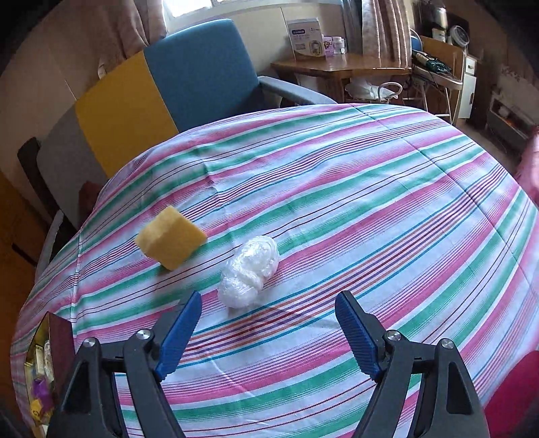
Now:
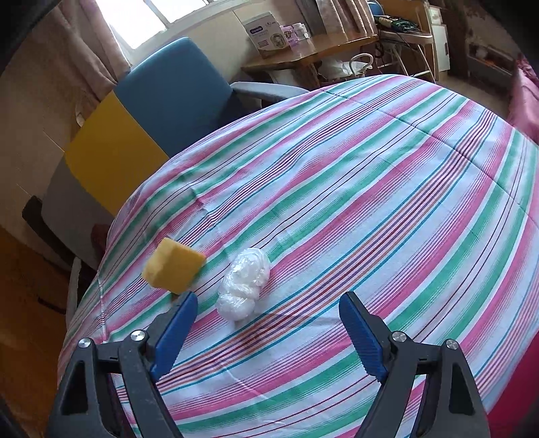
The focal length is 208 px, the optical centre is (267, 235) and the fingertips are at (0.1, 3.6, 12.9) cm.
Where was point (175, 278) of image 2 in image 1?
[172, 251]
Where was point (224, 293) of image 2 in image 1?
[230, 276]
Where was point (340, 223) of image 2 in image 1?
[354, 232]
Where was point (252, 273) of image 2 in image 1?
[262, 262]
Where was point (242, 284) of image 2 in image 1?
[250, 270]
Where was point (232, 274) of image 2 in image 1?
[243, 258]
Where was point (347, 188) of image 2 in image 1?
[365, 202]
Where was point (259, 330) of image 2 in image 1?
[256, 323]
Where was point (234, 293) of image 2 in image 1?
[241, 279]
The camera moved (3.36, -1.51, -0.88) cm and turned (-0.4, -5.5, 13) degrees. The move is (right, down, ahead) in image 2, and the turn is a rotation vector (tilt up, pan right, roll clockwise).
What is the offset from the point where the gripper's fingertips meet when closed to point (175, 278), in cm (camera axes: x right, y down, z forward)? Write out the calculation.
In image 1: (172, 251)
Lens distortion: small
Without the rotation = (172, 251) rotated by (0.4, 5.5, -13) degrees = (201, 267)
Shift in x = 201 − 175 = 26 px
Pixels from centre = 201 − 267 = -66 px
Depth = (focal length × move right − pixels from centre × move ahead) ÷ shift = (208 × 3.36 − (-66) × (-0.88)) ÷ 26 = (698.88 − 58.08) ÷ 26 = 640.8 ÷ 26 = 24.6 cm
Right of the camera ≈ -12.0 cm
Down from the camera ≈ 5.6 cm
From the fingertips = (right, down, depth) − fingertips = (-12.0, 5.6, 24.6) − (0.1, 3.6, 12.9) = (-12.1, 2.0, 11.7) cm
Between the fingers? no
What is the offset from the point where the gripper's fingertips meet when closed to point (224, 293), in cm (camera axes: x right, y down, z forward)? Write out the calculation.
In image 1: (230, 276)
Lens distortion: small
Without the rotation = (230, 276) rotated by (0.4, 5.5, -13) degrees = (260, 279)
Shift in x = 260 − 224 = 36 px
Pixels from centre = 260 − 267 = -7 px
Depth = (focal length × move right − pixels from centre × move ahead) ÷ shift = (208 × 3.36 − (-7) × (-0.88)) ÷ 36 = (698.88 − 6.16) ÷ 36 = 692.72 ÷ 36 = 19.2 cm
Right of the camera ≈ -4.2 cm
Down from the camera ≈ 5.6 cm
From the fingertips = (right, down, depth) − fingertips = (-4.2, 5.6, 19.2) − (0.1, 3.6, 12.9) = (-4.3, 2.0, 6.3) cm
Between the fingers? no
